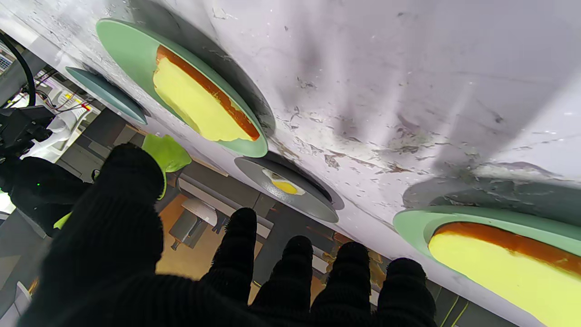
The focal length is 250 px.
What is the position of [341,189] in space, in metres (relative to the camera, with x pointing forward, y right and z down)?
(0.288, 0.071, 0.023)

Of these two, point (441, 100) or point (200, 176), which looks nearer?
point (441, 100)

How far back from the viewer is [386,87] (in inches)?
4.73

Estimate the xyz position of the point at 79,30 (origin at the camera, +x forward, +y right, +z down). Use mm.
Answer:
(306, -252, -174)

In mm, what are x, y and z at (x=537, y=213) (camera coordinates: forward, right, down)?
(138, 146, 25)

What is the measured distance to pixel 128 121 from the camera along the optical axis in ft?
3.35

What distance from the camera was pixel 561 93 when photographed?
81mm

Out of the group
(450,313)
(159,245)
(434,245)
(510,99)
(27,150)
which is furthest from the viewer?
(450,313)

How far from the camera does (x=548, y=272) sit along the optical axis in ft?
0.48

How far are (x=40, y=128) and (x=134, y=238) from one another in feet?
1.04

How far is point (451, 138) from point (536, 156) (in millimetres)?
33

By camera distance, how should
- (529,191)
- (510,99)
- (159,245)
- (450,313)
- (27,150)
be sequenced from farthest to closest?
(450,313)
(27,150)
(529,191)
(510,99)
(159,245)

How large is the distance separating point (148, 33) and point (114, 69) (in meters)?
0.29

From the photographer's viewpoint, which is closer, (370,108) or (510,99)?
(510,99)

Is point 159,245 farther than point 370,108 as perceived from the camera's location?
No

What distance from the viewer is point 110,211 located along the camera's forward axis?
62 mm

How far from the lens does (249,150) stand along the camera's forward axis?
0.28 m

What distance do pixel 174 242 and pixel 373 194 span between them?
69.3 cm

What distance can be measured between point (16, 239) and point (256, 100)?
1.19 metres

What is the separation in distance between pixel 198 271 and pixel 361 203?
0.57 meters

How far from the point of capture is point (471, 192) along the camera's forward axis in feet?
0.51

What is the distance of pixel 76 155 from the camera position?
103.6 centimetres

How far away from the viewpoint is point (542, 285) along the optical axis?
0.17 meters
